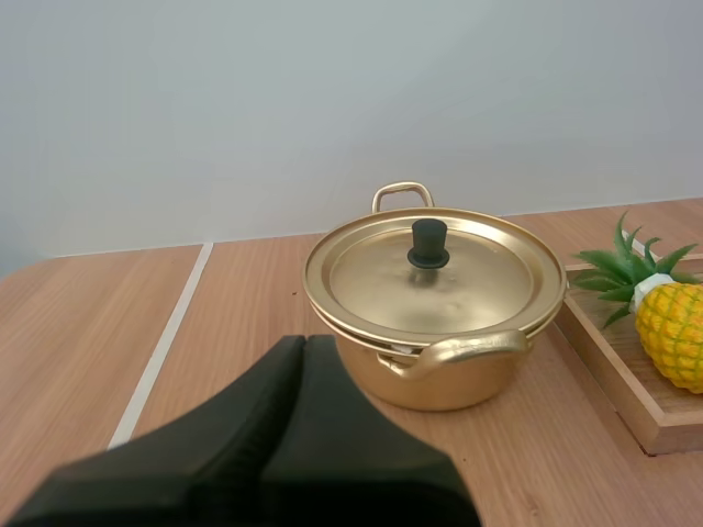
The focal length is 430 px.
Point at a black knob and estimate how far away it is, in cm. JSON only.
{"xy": [428, 253], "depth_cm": 28.0}
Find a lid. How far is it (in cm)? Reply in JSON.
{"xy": [409, 277], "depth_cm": 27.7}
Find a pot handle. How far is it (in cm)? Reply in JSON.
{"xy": [459, 348], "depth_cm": 20.4}
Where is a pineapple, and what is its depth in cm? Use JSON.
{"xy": [665, 296], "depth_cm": 26.2}
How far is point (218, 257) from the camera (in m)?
0.471
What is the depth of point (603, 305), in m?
0.342
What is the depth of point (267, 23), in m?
0.389
